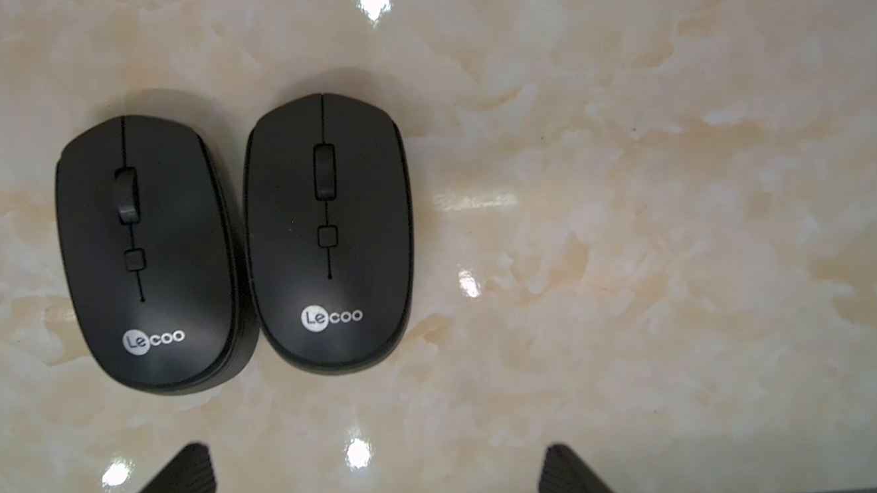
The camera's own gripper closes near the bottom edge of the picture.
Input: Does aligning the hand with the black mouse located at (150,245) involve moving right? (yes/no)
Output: no
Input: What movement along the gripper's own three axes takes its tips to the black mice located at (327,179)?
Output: 1.7 centimetres to the left / 3.5 centimetres up / 7.2 centimetres forward
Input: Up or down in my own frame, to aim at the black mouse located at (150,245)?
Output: up
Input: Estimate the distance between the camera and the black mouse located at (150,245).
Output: about 14.4 centimetres
